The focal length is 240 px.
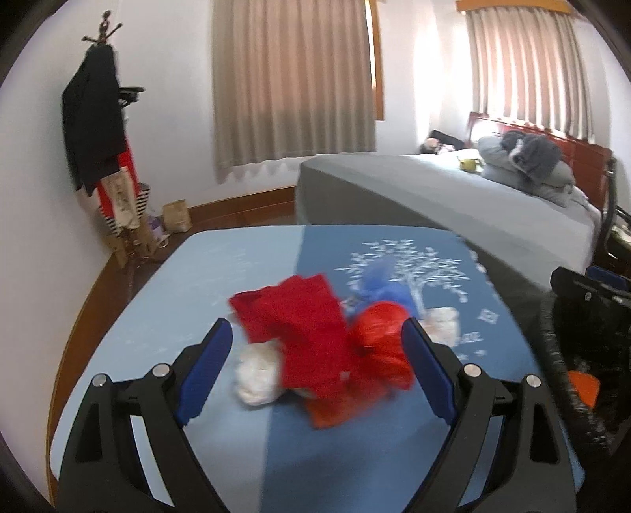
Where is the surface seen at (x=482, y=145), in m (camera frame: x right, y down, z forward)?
(1.161, -0.805, 1.282)

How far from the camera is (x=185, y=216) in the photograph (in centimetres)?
181.9

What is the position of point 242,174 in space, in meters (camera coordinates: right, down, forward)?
(-0.666, -0.750, 1.985)

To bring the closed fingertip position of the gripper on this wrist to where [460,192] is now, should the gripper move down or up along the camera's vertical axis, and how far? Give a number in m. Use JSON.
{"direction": "up", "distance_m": 0.326}

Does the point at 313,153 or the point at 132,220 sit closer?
the point at 132,220

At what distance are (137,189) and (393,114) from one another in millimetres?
2560

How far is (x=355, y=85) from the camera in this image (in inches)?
73.52

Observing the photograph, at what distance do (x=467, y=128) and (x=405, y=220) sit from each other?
238.6cm

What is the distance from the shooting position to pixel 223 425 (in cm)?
16.7

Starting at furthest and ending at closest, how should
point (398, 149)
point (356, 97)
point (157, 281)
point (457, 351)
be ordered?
point (398, 149) → point (356, 97) → point (157, 281) → point (457, 351)

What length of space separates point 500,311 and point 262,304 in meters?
0.309

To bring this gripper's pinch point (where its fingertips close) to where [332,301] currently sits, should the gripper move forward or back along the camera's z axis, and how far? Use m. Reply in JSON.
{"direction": "forward", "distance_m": 0.056}

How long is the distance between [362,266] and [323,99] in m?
2.051

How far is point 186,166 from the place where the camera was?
1.731 metres

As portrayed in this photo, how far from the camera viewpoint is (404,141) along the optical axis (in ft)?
8.175

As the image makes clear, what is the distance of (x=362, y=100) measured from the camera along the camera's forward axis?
6.458 ft

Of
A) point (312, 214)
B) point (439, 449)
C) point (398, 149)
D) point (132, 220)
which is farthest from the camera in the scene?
point (398, 149)

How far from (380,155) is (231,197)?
133.3 centimetres

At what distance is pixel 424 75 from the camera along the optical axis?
84.63 inches

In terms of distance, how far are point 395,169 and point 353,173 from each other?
0.286m

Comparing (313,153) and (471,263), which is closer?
(471,263)

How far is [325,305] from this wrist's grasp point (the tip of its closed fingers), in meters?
0.050

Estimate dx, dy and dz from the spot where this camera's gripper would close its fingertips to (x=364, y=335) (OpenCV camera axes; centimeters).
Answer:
(3.9, 2.8, 6.2)

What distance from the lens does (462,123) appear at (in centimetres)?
222.3

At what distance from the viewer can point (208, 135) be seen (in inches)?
66.09

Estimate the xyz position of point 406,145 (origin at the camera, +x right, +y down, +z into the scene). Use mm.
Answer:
(1062, -1364, 2528)

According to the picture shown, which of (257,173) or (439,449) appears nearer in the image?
(439,449)
